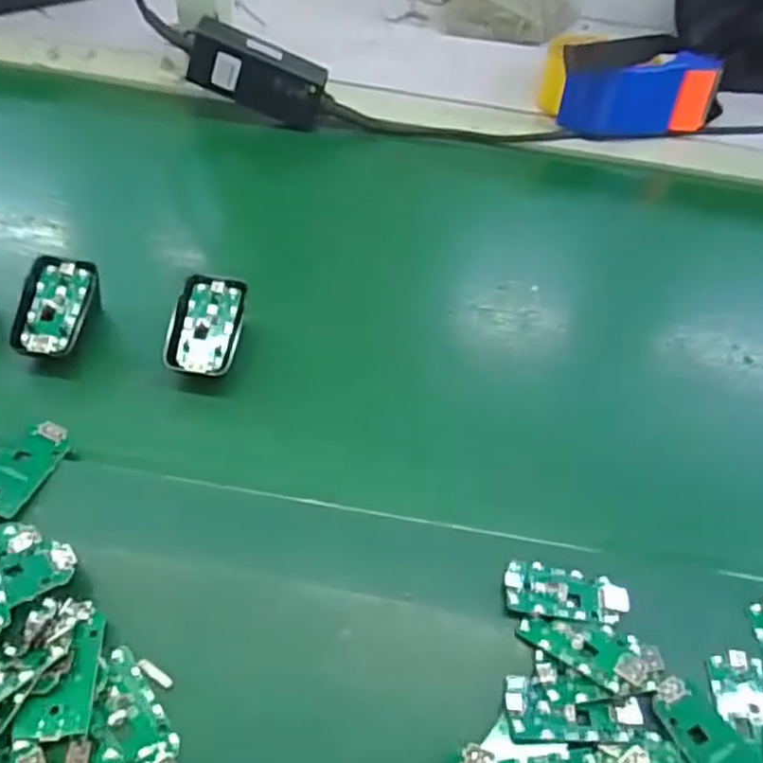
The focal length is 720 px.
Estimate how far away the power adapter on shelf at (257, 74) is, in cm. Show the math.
Edges: (192, 45), (321, 104)
True span ~ 12.4 cm
Span in the image = sqrt((321 - 192)**2 + (104 - 45)**2) = 142 px
Distance = focal length * true span / span in the image = 720 * 12.4 / 142 = 62.9 cm
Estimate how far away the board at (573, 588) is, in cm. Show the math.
Edges: (502, 585), (629, 599)
True span ~ 6.9 cm
Span in the image = sqrt((629 - 502)**2 + (599 - 585)**2) = 128 px
Distance = focal length * true span / span in the image = 720 * 6.9 / 128 = 38.8 cm
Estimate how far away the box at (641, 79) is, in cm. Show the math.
Edges: (540, 87), (719, 84)
True span ~ 16.7 cm
Span in the image = sqrt((719 - 540)**2 + (87 - 84)**2) = 179 px
Distance = focal length * true span / span in the image = 720 * 16.7 / 179 = 67.2 cm
